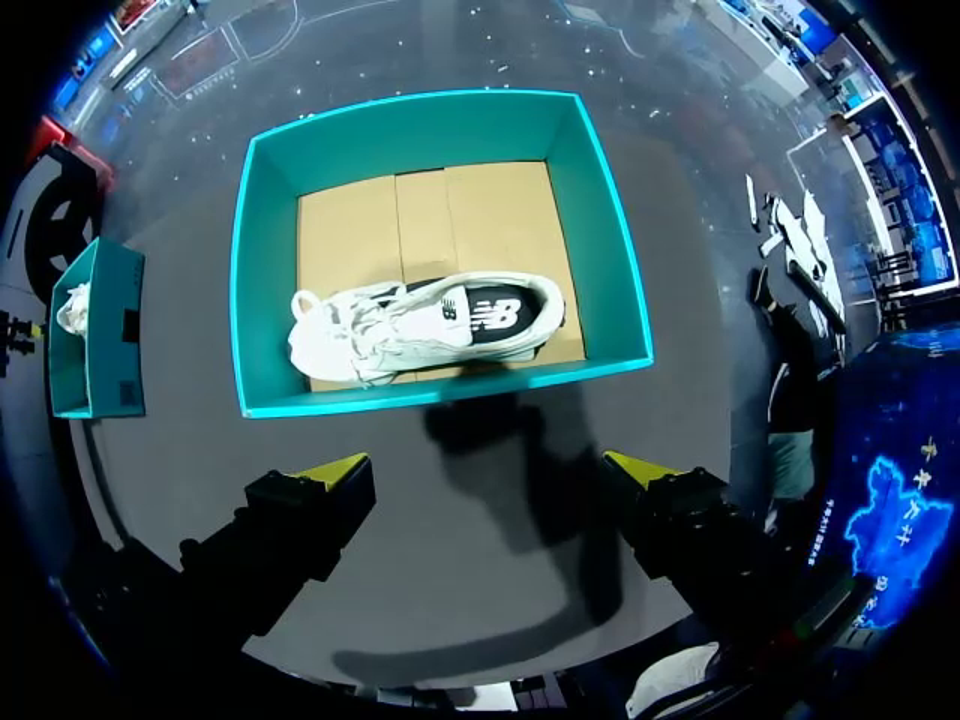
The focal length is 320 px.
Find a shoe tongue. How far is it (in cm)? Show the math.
Location: (441, 321)
Edge pixels: (394, 323), (469, 315)
Size in the image = sqrt((469 - 394)^2 + (323 - 315)^2) = 75 px
True size: about 6.8 cm
Depth = focal length * true size / size in the image = 320 * 6.8 / 75 = 29.0 cm
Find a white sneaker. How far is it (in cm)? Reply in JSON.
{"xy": [378, 330], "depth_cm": 27.7}
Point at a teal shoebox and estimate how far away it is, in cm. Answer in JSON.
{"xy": [431, 131], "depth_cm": 30.3}
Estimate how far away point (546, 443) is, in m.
0.381
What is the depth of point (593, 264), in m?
0.329
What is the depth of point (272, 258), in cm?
28.9
